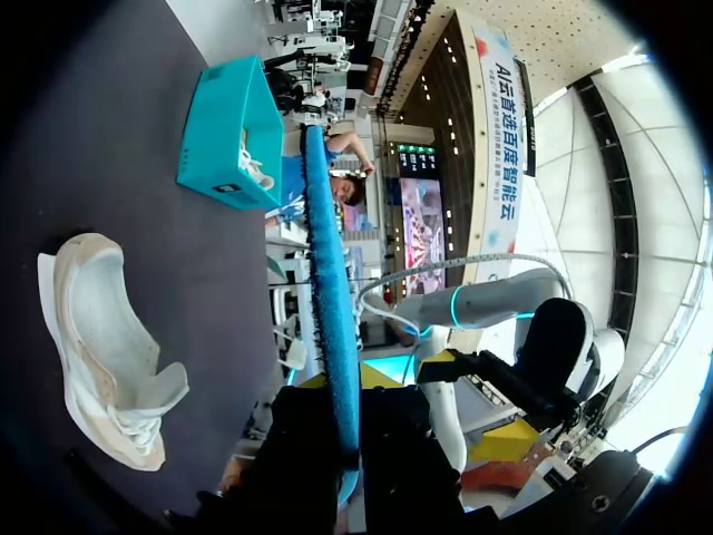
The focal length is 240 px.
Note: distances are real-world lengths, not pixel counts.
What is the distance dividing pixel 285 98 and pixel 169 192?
1277 millimetres

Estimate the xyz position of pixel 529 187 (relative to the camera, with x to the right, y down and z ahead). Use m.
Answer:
(4.889, -2.379, 4.898)

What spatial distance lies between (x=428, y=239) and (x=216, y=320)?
6.889 metres

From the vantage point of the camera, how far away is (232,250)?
2.046 ft

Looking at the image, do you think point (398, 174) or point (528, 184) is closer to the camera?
point (528, 184)

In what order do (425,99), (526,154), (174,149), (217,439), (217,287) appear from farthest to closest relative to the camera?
(425,99), (526,154), (217,287), (217,439), (174,149)

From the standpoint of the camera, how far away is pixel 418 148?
668.9cm

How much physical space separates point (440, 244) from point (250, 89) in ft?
22.861

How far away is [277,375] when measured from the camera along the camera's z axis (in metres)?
3.450

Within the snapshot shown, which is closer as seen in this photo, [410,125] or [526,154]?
[526,154]

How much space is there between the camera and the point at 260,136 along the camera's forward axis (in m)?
0.666

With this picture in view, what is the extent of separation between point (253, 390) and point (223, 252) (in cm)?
45.8

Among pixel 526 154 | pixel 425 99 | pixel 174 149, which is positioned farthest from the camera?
pixel 425 99

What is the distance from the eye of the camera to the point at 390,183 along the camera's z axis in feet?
22.897

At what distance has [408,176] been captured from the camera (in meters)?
6.821

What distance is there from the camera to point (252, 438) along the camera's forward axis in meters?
1.718

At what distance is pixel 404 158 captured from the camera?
6776 mm

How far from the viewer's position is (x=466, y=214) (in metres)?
5.942

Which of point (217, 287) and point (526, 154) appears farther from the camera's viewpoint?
point (526, 154)

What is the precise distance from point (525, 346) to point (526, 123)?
7.307 m

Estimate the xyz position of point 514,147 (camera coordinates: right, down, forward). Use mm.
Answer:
(4412, -3462, 4697)

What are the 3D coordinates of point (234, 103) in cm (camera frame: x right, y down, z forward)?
(-22.9, -32.6, 32.0)

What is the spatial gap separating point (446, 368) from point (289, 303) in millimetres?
3314
